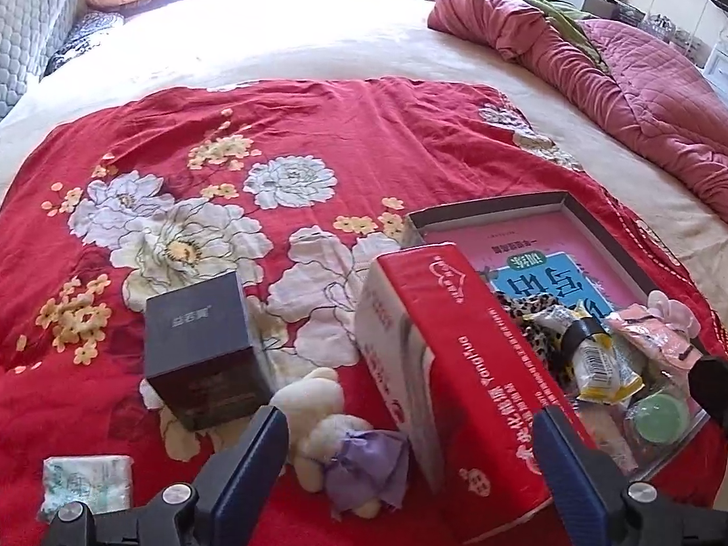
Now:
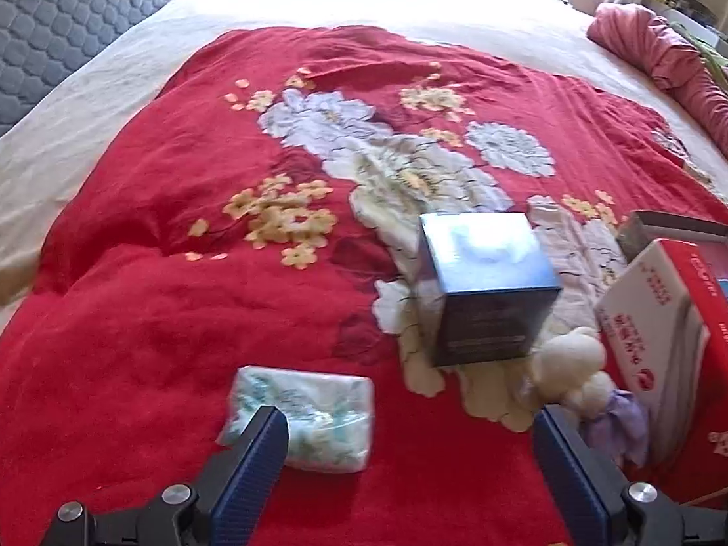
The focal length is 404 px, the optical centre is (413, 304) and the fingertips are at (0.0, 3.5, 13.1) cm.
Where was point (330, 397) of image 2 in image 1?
[99, 475]
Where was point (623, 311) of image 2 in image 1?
[366, 339]
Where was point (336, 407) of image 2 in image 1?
[103, 483]
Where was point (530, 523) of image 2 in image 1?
out of view
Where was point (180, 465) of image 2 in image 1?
[28, 541]
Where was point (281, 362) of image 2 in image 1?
[75, 449]
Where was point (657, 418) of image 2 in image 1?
[417, 452]
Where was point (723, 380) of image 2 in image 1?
[458, 407]
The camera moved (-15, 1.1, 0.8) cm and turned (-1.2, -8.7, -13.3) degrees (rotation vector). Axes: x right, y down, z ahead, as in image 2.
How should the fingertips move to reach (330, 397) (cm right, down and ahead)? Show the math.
Match in image 1: (99, 475)
Lens distortion: too large to triangulate
Depth by eye: about 21.0 cm
Right of the camera = (x - centre x) * depth / focal length = (330 - 413) * 21.0 / 404 = -4.3 cm
Down from the camera = (y - centre y) * depth / focal length = (397 - 304) * 21.0 / 404 = 4.8 cm
Offset = (right, down, depth) - fingertips = (-4.3, 4.8, 21.0) - (0.0, 3.5, 13.1) = (-4.3, 1.3, 7.9) cm
Between the fingers? no
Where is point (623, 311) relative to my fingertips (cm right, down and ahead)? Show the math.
Match in image 1: (366, 339)
Lens distortion: too large to triangulate
Depth by eye: about 27.2 cm
Right of the camera: about 15.7 cm
Down from the camera: about 0.5 cm
Offset = (right, down, depth) - fingertips = (15.7, 0.5, 27.2) - (0.0, 3.5, 13.1) = (15.7, -3.0, 14.1) cm
Between the fingers? no
